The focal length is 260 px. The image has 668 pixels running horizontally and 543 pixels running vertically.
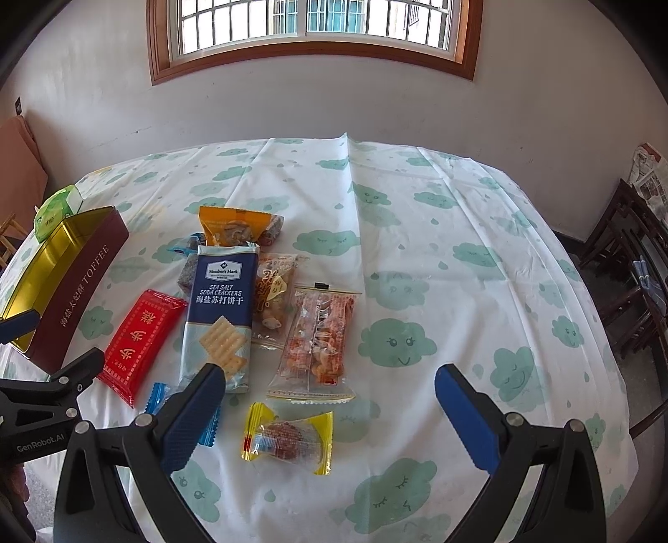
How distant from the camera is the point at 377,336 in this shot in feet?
0.673

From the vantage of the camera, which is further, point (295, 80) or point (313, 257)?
point (295, 80)

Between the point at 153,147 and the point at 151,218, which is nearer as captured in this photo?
the point at 151,218

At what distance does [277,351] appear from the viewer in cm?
19.3

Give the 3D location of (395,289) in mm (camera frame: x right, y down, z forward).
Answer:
(63, 1, 237)

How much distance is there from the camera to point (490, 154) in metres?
0.997

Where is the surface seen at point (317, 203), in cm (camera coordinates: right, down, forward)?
(-1.5, -11.1, 32.3)

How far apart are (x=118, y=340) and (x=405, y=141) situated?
1.263 metres

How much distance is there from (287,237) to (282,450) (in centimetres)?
21.4

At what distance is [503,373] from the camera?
0.593 ft

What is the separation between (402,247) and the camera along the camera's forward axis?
10.80 inches

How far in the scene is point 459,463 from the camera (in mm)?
137

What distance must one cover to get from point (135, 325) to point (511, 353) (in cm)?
35.0

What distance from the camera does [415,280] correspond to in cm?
24.4

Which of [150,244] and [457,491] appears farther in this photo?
[150,244]

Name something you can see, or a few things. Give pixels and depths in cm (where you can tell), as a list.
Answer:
- red packet (142,338): 17.8 cm
- blue soda cracker pack (221,309): 17.9 cm
- clear shrimp-chip bag (317,338)
- yellow-ended candy (288,437): 13.4 cm

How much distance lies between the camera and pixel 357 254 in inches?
10.32

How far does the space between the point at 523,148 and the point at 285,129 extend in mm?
1244
